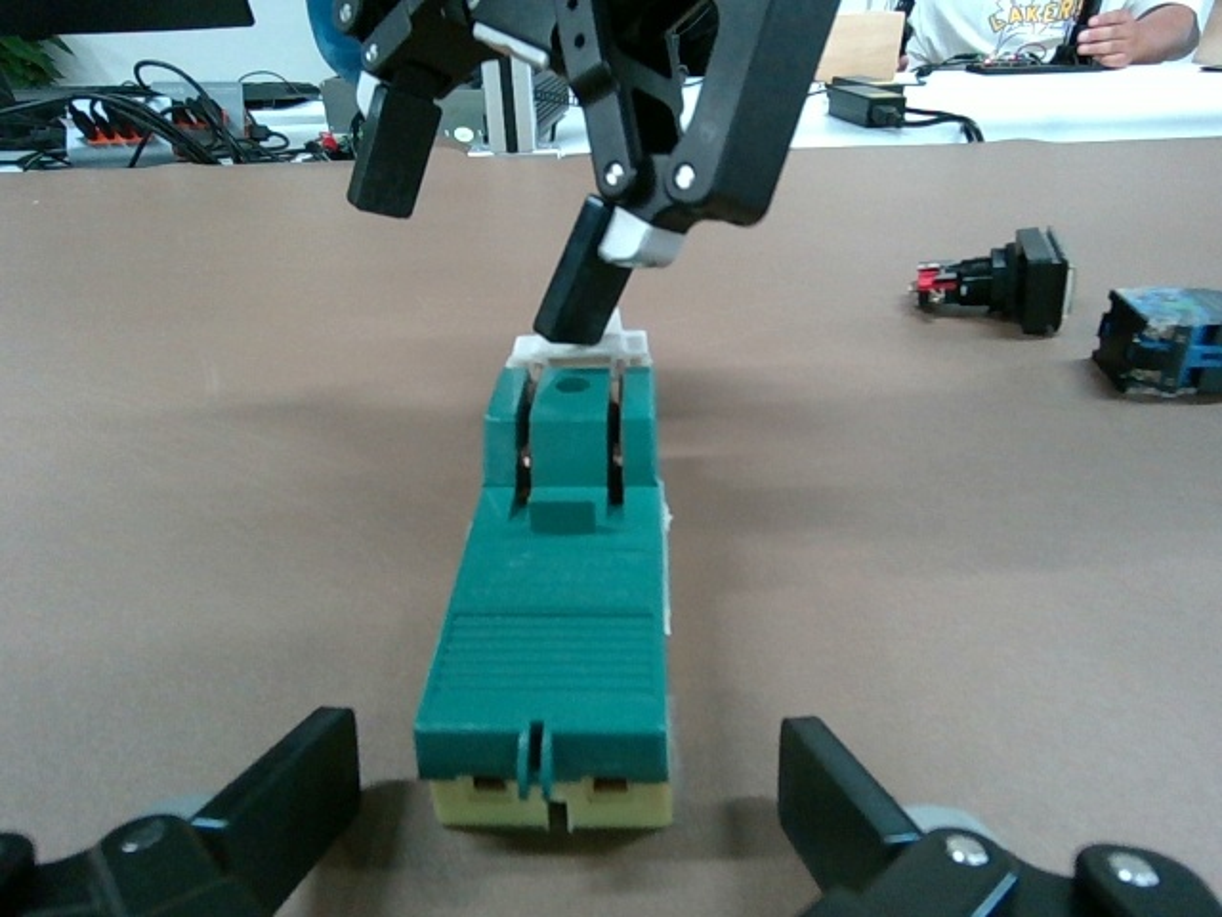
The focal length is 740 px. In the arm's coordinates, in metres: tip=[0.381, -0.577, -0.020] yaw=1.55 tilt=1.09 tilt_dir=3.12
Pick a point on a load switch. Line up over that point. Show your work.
Load switch: at (554, 631)
Spot straight below the gripper: (570, 746)
Gap right in the picture ≈ 0.000 m
Gap up in the picture ≈ -0.006 m (as if seen from straight overhead; perspective puts the point's pixel above the landing spot)
Picture right, in the arm's axes = (cos(yaw), sin(yaw)) = (cos(1.55), sin(1.55)) = (0.021, 1.000)
Picture up, in the arm's axes = (-sin(yaw), cos(yaw)) = (-1.000, 0.021)
Move = gap right × picture right + gap up × picture up = 0.000 × (0.021, 1.000) + (-0.006) × (-1.000, 0.021) = (0.006, 0.000) m
Target = tip + move = (0.381, -0.577) + (0.006, 0.000) = (0.387, -0.577) m
Length of the move = √(0.006² + 0.000²) = 0.006 m
Lined up to begin with (within 0.02 m)? 0.006 < 0.02, so yes
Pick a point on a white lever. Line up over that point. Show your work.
White lever: at (579, 348)
Spot straight below the gripper: (570, 746)
Gap right in the picture ≈ 0.002 m
Gap up in the picture ≈ 0.084 m
Picture right, in the arm's axes = (cos(yaw), sin(yaw)) = (cos(1.55), sin(1.55)) = (0.021, 1.000)
Picture up, in the arm's axes = (-sin(yaw), cos(yaw)) = (-1.000, 0.021)
Move = gap right × picture right + gap up × picture up = 0.002 × (0.021, 1.000) + 0.084 × (-1.000, 0.021) = (-0.084, 0.004) m
Target = tip + move = (0.381, -0.577) + (-0.084, 0.004) = (0.297, -0.573) m
Length of the move = √((-0.084)² + 0.004²) = 0.084 m
Lined up to begin with (within 0.02 m)? 0.084 ≥ 0.02, so no
